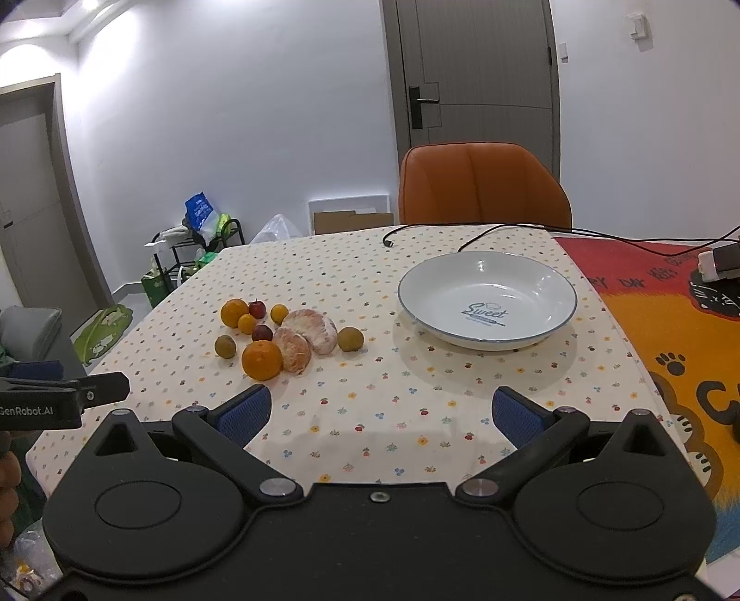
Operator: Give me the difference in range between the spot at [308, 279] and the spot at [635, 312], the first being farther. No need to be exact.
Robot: It's 7 in farther away.
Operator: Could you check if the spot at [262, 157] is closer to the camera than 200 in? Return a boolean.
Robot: True
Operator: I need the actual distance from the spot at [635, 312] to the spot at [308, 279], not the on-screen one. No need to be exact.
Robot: 19 in
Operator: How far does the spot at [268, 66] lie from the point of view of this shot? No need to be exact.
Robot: I'd estimate 59 in.
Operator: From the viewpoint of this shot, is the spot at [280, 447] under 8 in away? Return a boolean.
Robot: False
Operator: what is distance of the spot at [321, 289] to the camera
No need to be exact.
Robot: Somewhere near 20 in.
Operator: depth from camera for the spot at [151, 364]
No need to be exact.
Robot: Depth: 15 in.
